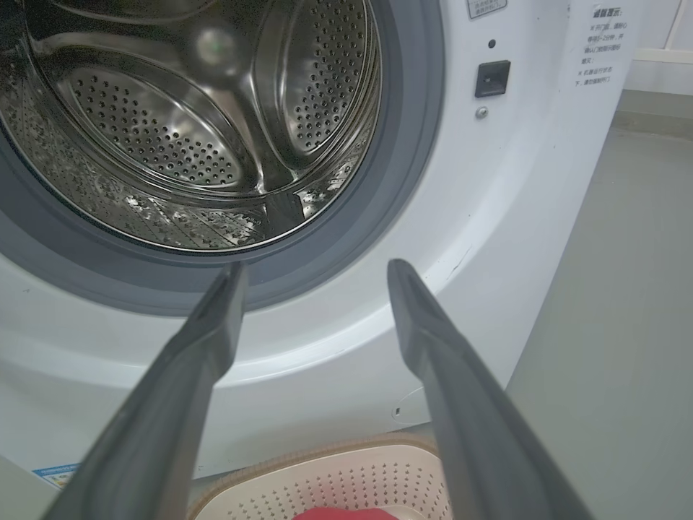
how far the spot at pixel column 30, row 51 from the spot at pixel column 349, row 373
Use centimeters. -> 62.2 cm
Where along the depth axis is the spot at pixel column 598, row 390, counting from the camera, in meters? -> 0.574 m
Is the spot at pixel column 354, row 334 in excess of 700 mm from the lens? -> no
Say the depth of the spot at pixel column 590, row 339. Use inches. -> 25.5 in
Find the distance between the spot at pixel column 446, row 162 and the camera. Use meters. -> 0.281 m
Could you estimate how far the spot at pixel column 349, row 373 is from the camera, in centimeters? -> 39.4 cm
